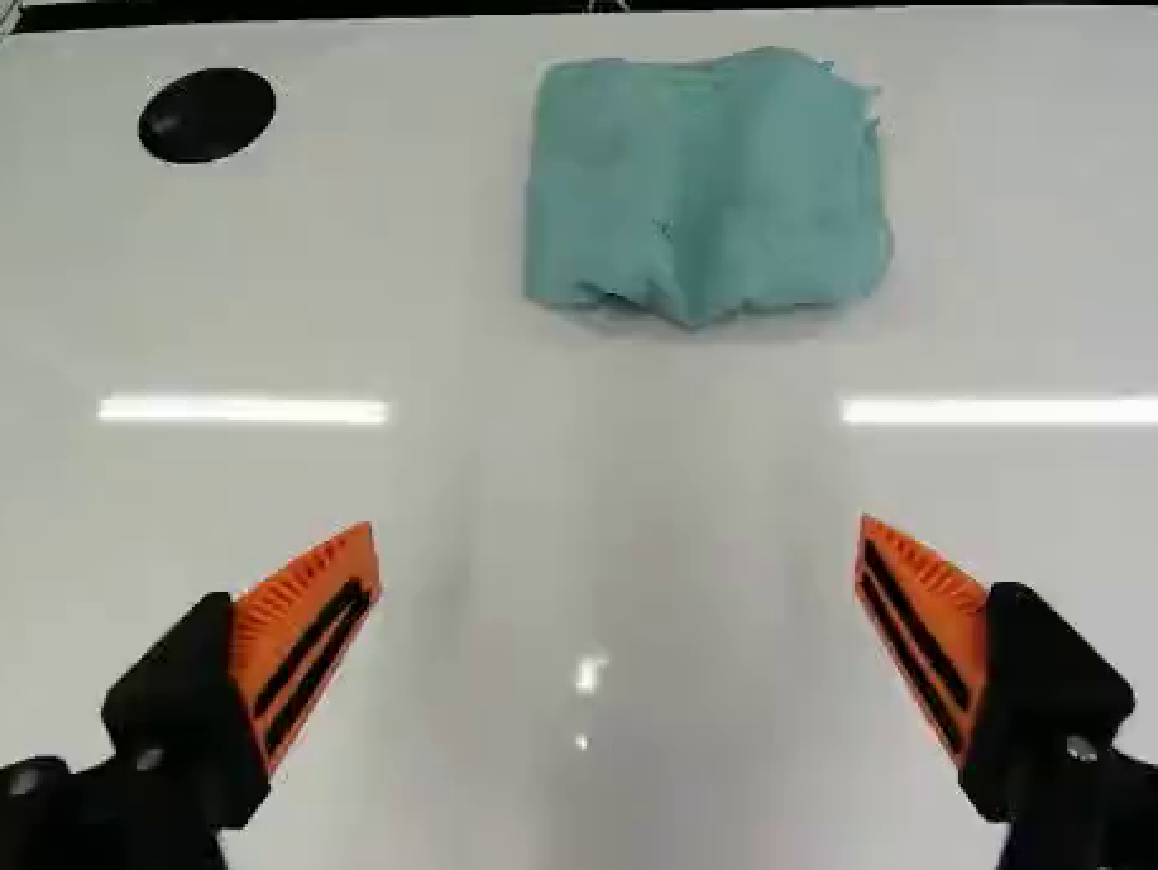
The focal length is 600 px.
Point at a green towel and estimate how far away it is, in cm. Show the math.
Pixel: (701, 190)
Endpoints: (526, 201), (879, 176)
Apparent size = sqrt((879 - 526)**2 + (201 - 176)**2) = 354 px
Actual size ~ 20.9 cm
Depth = focal length * actual size / apparent size = 600 * 20.9 / 354 = 35.4 cm
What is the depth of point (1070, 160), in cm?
38.7
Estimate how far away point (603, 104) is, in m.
0.369
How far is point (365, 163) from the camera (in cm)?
38.7
